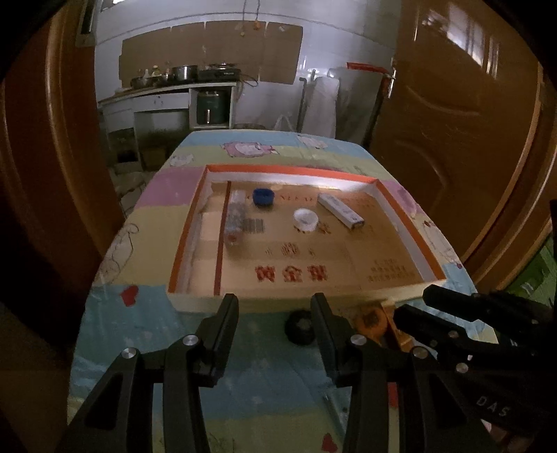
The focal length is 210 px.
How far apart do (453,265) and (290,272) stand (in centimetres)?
28.2

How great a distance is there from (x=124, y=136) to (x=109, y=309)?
6.336 feet

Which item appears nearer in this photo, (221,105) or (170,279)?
(170,279)

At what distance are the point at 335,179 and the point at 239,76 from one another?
1477mm

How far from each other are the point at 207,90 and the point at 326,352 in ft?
5.915

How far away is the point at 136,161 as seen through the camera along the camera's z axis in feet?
4.967

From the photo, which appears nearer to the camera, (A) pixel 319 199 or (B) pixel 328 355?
(B) pixel 328 355

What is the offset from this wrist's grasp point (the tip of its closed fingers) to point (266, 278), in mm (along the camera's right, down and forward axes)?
(-10, 0, 80)

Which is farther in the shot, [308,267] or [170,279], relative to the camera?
[308,267]

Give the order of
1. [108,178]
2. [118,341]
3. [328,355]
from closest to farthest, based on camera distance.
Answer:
[328,355], [118,341], [108,178]

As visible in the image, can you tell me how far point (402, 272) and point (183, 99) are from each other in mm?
1702

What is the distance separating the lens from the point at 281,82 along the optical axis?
1.594 metres

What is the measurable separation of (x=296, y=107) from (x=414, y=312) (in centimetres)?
212.6

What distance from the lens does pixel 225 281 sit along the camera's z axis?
20.2 centimetres

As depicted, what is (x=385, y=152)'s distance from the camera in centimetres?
90.6

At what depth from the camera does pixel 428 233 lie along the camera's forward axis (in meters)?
0.313

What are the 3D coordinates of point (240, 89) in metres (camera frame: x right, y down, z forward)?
(-0.320, -1.391, 1.543)

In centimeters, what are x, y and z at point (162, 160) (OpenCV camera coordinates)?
(-98.3, -71.3, 156.0)

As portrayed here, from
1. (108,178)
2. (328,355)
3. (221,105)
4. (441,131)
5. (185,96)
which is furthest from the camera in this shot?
(221,105)

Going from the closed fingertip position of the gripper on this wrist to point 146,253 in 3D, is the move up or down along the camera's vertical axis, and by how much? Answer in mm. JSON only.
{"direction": "up", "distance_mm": 24}

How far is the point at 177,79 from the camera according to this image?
3.754 ft

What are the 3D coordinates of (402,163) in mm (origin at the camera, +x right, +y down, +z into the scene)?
(553, -349, 769)

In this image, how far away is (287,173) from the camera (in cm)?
32.9

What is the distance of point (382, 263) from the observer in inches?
9.56

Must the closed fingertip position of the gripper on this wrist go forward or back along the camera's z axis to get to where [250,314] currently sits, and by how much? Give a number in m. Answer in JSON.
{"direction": "forward", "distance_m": 0.051}

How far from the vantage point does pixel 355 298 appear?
0.178 m

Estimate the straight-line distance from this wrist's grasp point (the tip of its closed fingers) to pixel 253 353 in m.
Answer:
0.064
